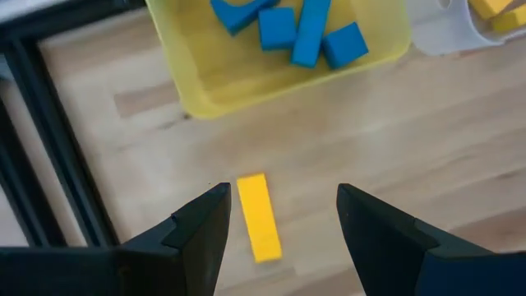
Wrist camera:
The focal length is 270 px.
**I'm curious how wide the blue block seen at (343, 42) is. (in inches) Leave out the unit.**
1.4

**Does the yellow block seen at (255, 196) have a width larger than 0.6 inches? Answer yes or no.**
Yes.

**What would the yellow block seen at (255, 196) measure tip to tip in inches? Leave out the unit.**
3.6

**which one closer to camera, the blue cube seen at (276, 17) or the yellow bin?**
blue cube

**Hey, which is nearer the camera, the yellow block seen at (255, 196) or the blue block seen at (343, 42)?**
blue block

**how far apart the yellow bin seen at (228, 76) and the yellow block seen at (255, 196)
(in inches) Leave out the unit.**
4.9

